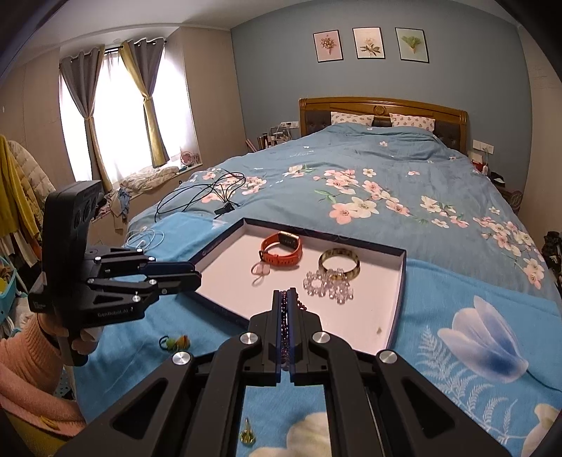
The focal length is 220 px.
distance camera pixel <319, 272>
Give it in meters. Answer in JSON. Answer: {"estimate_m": 0.3}
distance camera pixel <439, 147>
Give it in meters. Answer in JSON. Answer: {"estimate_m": 1.2}
distance camera pixel <262, 76>
Give it in meters. Answer in JSON. Answer: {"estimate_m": 2.1}
distance camera pixel <237, 320>
Give it in meters. Answer in JSON. Answer: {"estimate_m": 0.2}
distance camera pixel <269, 89>
Give it in meters. Answer in JSON. Answer: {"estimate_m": 2.2}
